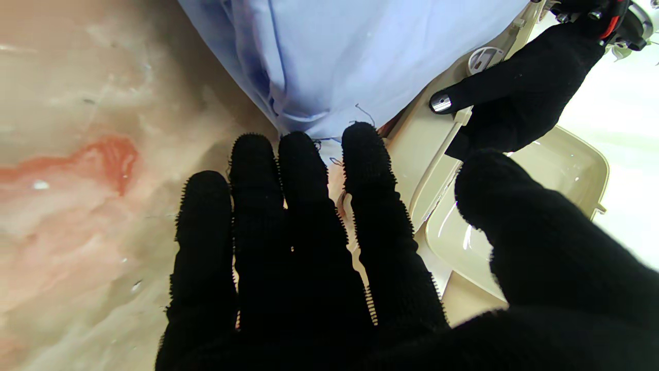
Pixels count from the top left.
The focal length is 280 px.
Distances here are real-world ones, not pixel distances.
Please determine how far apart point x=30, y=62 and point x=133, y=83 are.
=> Roughly 0.025 m.
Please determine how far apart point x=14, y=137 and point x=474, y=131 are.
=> Roughly 0.286 m.
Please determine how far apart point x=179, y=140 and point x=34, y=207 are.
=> Roughly 0.050 m.
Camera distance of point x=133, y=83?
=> About 0.094 m from the camera.
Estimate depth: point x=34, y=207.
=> Close to 0.088 m.
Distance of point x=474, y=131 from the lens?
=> I'd say 0.258 m.
